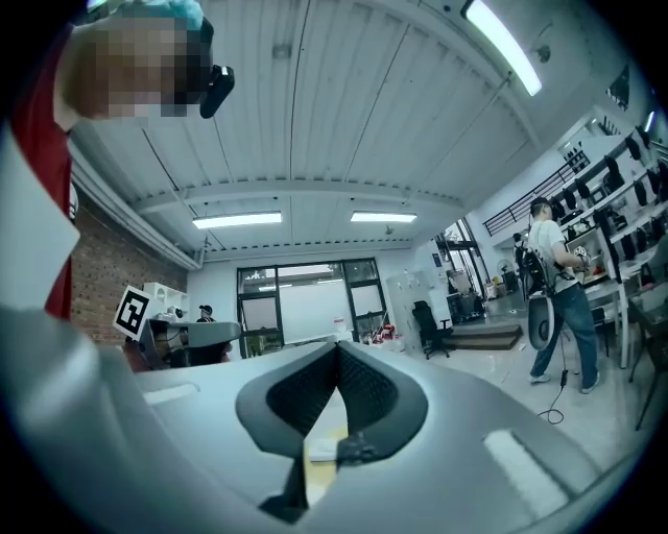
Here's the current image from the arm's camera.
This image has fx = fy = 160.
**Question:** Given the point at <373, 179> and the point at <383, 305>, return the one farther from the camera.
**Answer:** Of the two, the point at <373, 179> and the point at <383, 305>, the farther is the point at <383, 305>.

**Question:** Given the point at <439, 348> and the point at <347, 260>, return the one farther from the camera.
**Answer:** Of the two, the point at <439, 348> and the point at <347, 260>, the farther is the point at <347, 260>.

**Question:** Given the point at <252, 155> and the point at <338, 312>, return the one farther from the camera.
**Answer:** Of the two, the point at <252, 155> and the point at <338, 312>, the farther is the point at <338, 312>.

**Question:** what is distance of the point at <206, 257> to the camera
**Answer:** Looking through the camera, the point at <206, 257> is about 2.85 meters away.

